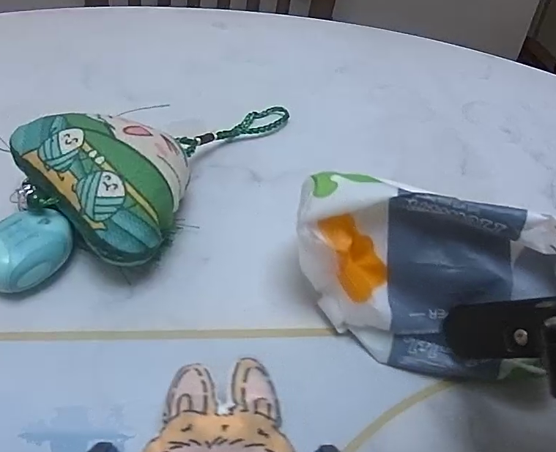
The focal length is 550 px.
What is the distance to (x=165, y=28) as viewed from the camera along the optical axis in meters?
0.37

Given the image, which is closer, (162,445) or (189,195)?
(162,445)

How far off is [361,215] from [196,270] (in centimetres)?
7.2

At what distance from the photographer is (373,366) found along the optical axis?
7.59 inches

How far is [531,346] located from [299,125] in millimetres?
188

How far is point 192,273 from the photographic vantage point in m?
0.21

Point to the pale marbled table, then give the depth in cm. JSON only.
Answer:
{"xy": [379, 79], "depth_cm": 36.0}

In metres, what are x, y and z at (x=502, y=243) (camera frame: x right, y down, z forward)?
(0.071, 0.003, 0.163)

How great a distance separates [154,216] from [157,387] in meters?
0.06

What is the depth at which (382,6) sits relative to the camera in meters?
1.08

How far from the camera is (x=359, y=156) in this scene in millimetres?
287

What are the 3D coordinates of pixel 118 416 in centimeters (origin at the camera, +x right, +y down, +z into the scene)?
(-5.1, 6.0, 16.1)

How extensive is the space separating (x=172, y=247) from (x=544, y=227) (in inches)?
5.52

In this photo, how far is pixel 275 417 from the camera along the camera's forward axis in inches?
5.57

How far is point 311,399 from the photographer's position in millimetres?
179

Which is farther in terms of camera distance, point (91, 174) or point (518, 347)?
point (91, 174)

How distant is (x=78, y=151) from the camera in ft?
0.62
